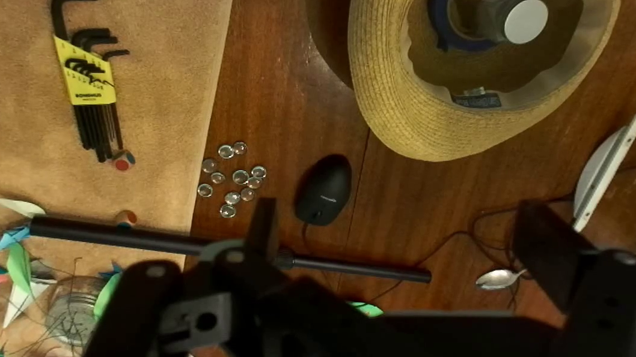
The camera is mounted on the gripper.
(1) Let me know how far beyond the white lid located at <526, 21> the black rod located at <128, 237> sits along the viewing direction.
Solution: 16.5 cm
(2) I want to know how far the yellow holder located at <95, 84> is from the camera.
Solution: 49.2 cm
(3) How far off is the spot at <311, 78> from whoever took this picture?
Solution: 52.4 cm
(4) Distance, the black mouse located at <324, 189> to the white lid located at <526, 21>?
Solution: 29.5 cm
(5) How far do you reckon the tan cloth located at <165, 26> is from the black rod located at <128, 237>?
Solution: 28.4 cm
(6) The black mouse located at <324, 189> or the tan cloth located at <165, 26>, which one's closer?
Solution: the tan cloth
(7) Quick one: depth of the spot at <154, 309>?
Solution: 9.3 cm
